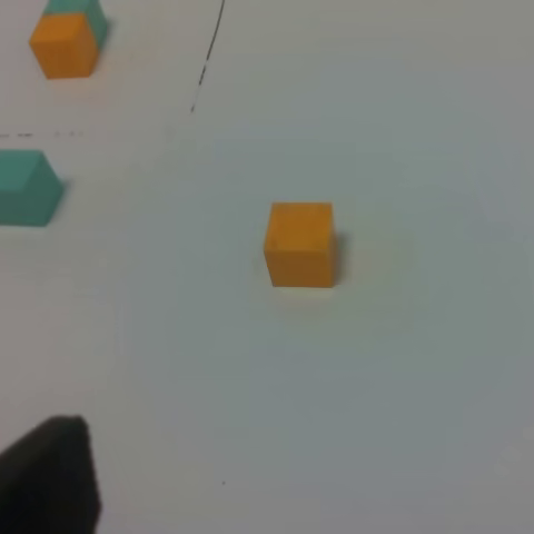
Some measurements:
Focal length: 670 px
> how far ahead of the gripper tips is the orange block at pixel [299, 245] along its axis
11 in
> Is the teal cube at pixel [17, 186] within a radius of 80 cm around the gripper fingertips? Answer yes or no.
yes
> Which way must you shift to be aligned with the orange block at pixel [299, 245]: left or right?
left
